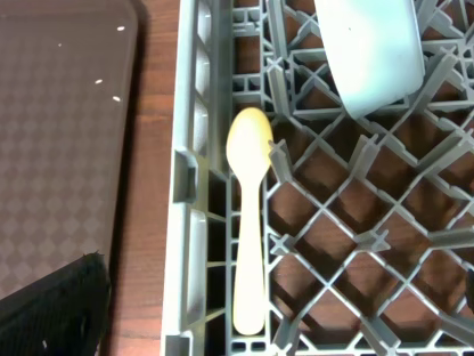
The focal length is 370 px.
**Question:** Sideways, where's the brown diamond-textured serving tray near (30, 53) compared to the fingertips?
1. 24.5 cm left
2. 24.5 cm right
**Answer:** 1.

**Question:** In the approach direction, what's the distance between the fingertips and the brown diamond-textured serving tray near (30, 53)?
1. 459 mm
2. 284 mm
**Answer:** 2.

